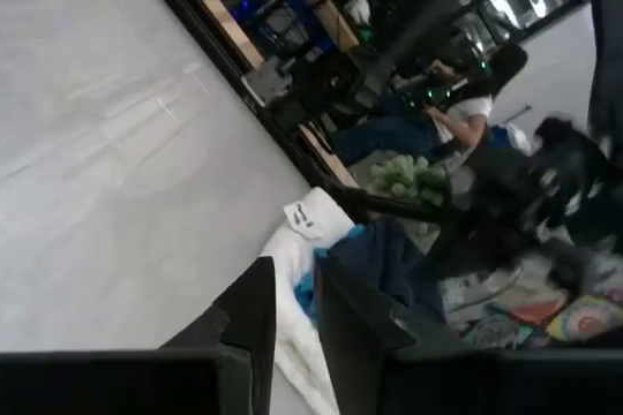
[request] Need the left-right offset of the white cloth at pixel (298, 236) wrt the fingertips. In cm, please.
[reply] I'd say 3.1 cm to the right.
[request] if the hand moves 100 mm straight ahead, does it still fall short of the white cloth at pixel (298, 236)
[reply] yes
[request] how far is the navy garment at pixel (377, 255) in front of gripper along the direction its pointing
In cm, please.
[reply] 25.5 cm.
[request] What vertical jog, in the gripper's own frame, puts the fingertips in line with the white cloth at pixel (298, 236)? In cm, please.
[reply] In gripper coordinates, the vertical correction needed to align with the white cloth at pixel (298, 236) is 10.8 cm down.
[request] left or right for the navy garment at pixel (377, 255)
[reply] The navy garment at pixel (377, 255)? right.
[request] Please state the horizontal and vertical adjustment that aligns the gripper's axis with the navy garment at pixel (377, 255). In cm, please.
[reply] Go 11.3 cm to the right and 12.1 cm down.
